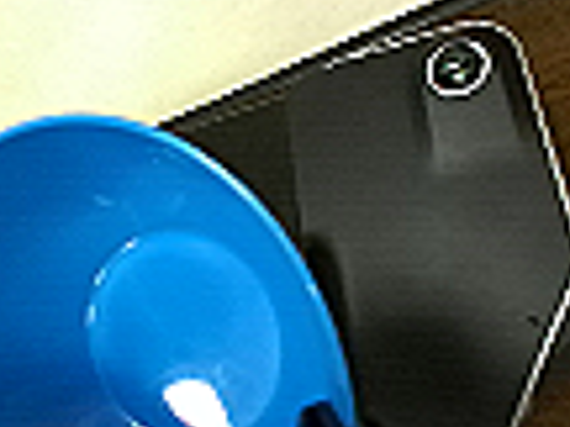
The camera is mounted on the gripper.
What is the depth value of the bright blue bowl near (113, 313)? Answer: The bright blue bowl near (113, 313) sits about 7.9 inches away.
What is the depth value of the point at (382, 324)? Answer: The point at (382, 324) sits about 16.7 inches away.
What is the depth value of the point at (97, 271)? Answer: The point at (97, 271) sits about 8.0 inches away.
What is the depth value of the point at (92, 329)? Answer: The point at (92, 329) sits about 8.0 inches away.
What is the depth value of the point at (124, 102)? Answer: The point at (124, 102) sits about 33.5 inches away.
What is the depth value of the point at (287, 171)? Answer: The point at (287, 171) sits about 21.3 inches away.
